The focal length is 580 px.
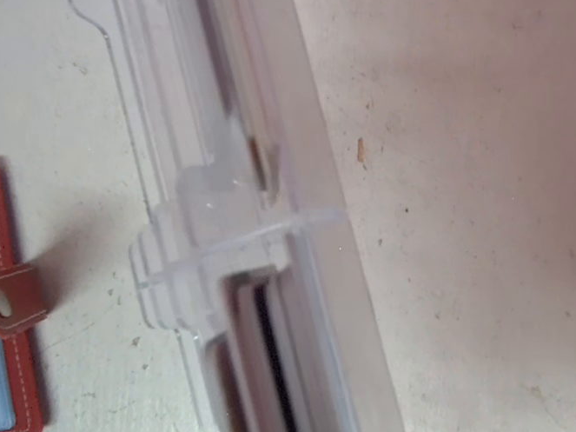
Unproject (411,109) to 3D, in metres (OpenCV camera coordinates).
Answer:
(0.040, -0.032, 0.181)

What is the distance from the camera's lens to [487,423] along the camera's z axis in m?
0.175

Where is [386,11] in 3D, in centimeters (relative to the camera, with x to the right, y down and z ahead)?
(3.2, -6.1, 18.3)

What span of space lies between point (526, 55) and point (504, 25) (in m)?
0.011

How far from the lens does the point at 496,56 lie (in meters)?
0.166

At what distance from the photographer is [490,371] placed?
0.569ft

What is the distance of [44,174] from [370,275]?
0.145 meters

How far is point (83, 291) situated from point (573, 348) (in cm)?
18.6

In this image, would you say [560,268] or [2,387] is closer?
[560,268]

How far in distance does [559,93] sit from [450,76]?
33mm

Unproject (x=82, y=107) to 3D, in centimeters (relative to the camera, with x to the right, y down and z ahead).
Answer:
(-7.8, -4.0, 24.7)

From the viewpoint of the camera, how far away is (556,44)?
6.20 inches

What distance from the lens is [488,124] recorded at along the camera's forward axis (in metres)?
0.169

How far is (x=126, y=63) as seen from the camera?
0.234m

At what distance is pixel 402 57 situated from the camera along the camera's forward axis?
0.181 metres

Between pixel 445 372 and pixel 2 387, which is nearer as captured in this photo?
pixel 445 372

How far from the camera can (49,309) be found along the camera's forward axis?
0.261m

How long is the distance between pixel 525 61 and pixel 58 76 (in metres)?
0.182

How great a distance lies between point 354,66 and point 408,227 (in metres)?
0.052

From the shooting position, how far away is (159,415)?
9.33 inches
